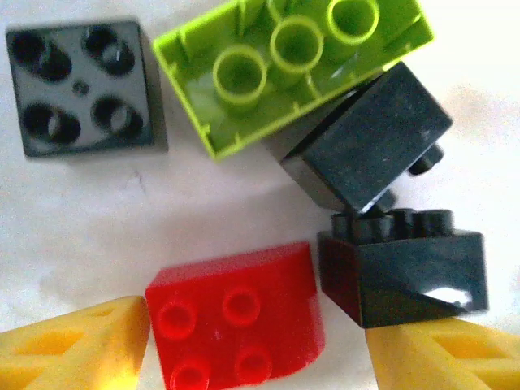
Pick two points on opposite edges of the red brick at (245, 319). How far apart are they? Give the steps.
True size ≈ 4.7 cm
Opposite edges: (154, 337), (319, 305)
Apparent size = √((319 - 154)² + (337 - 305)²) = 168 px
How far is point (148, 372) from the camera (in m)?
0.101
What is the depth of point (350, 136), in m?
0.071
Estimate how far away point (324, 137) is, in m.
0.071
